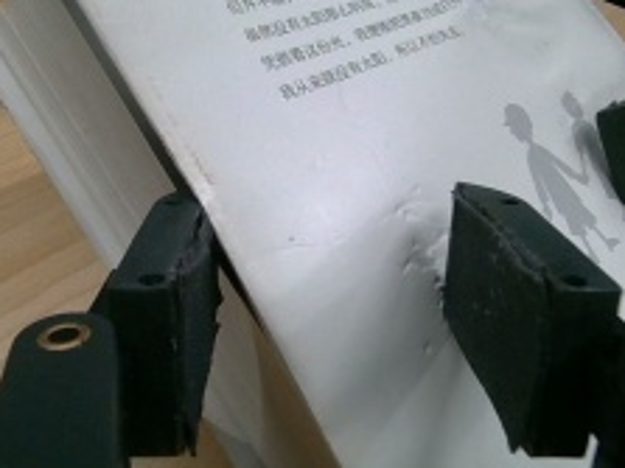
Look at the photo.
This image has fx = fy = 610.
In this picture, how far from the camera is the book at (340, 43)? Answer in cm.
12.1 cm
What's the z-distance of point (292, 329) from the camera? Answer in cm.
8.9 cm
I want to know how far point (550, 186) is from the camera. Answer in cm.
13.7 cm
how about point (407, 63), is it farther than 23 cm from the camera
No
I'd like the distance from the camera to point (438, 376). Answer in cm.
9.8 cm
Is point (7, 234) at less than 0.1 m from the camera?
No
